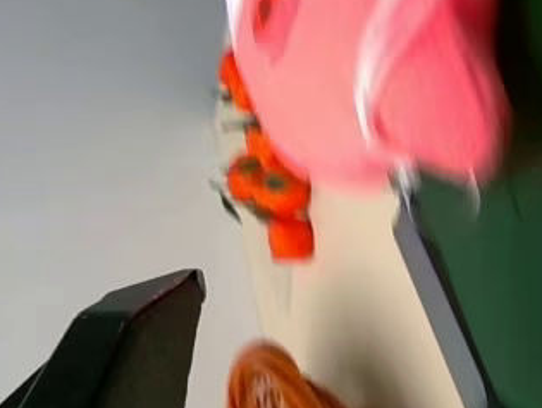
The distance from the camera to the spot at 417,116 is 3.6 inches.
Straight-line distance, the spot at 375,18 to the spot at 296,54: 0.9 inches.
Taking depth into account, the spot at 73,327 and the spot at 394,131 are 1.9 inches apart.
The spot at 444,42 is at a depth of 3.5 inches.
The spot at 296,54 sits 4.5 inches from the camera.
